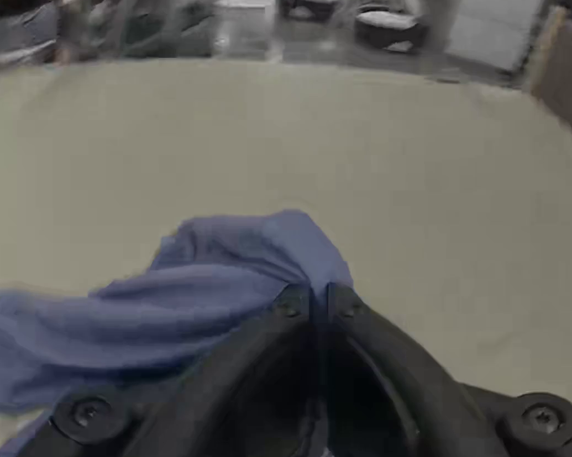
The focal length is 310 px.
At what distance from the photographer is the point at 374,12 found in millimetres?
2260

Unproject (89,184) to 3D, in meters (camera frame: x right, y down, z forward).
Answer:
(-0.306, -0.053, 0.432)

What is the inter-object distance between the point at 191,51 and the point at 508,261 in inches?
46.52

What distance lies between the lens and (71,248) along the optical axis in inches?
14.06

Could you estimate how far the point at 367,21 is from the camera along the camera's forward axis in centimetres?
226.3

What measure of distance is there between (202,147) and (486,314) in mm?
498

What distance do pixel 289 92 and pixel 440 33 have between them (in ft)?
9.356

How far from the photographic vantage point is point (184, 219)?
412mm

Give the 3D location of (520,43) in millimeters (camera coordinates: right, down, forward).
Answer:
(2414, -1779, 2195)

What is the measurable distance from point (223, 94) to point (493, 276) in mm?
626

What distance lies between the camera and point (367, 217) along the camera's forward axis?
1.450 feet

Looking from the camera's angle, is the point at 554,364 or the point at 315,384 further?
the point at 554,364

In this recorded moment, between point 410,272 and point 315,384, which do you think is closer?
point 315,384

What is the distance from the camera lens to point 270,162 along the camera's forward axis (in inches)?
19.88

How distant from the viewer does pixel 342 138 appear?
57.0 cm

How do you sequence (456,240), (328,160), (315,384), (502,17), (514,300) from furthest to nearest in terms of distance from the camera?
(502,17)
(328,160)
(456,240)
(514,300)
(315,384)

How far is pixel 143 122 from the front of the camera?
0.552m

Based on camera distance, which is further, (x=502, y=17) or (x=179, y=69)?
(x=502, y=17)

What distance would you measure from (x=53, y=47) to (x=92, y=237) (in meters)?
1.249

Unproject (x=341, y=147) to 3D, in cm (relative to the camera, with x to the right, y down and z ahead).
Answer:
(10.0, -14.6, 54.8)

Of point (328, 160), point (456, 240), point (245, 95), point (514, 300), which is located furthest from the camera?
point (245, 95)

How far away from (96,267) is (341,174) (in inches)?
15.12

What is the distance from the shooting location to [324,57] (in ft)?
7.233
